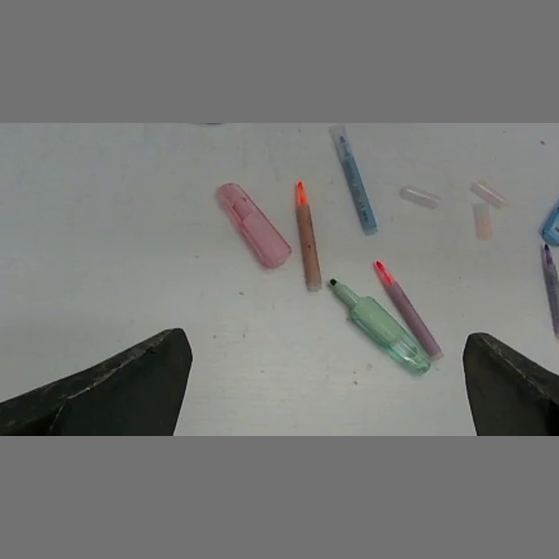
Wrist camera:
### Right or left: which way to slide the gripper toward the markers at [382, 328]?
Right

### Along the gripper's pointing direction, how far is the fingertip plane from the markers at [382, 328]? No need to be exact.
168 mm

